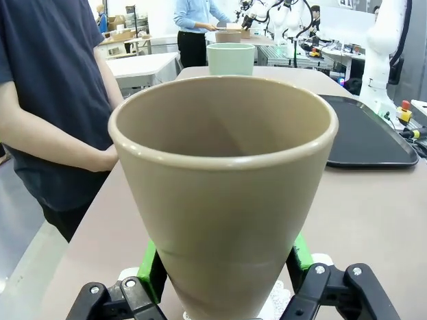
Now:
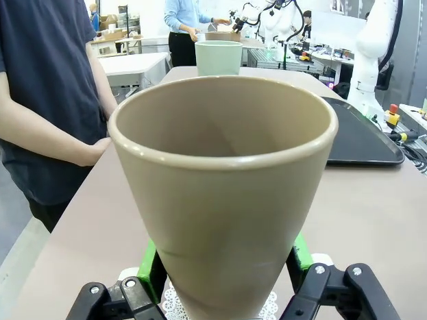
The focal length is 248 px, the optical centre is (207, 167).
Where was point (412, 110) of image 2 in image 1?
[423, 106]
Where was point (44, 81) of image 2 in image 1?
[52, 88]
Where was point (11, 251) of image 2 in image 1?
[25, 253]
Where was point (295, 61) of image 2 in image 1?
[305, 57]
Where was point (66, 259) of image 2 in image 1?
[80, 270]
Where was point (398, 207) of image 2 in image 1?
[412, 210]
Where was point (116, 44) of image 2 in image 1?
[125, 44]
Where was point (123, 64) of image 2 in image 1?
[132, 65]
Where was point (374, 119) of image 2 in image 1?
[386, 116]
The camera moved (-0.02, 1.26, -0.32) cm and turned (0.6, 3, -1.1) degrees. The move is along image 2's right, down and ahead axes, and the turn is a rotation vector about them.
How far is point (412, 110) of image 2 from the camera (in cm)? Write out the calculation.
Match in image 1: (423, 106)
Lens distortion: too large to triangulate
Estimated depth ≈ 92.5 cm
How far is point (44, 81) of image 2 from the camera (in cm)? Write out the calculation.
Match in image 1: (52, 88)
Lens distortion: too large to triangulate
Estimated depth ≈ 40.1 cm
